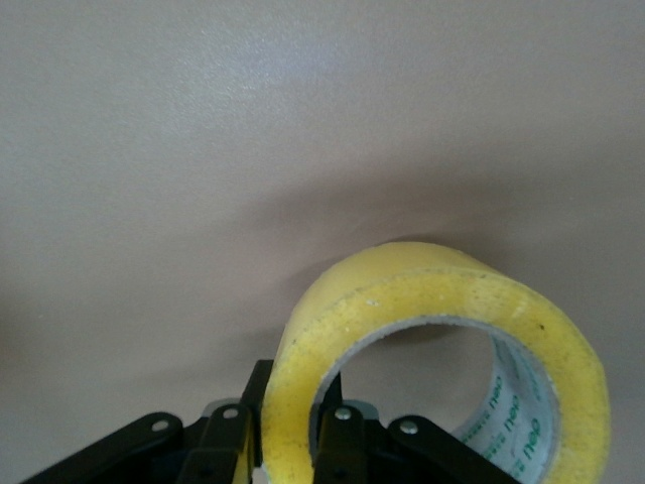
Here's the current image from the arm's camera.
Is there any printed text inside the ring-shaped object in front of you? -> Yes, green text
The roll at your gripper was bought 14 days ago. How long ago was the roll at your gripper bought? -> It was bought 14 days ago.
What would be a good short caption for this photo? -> Yellow tape roll in a black gripper
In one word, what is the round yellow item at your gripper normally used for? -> Sticking
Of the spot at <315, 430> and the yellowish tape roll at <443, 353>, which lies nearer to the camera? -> The spot at <315, 430>.
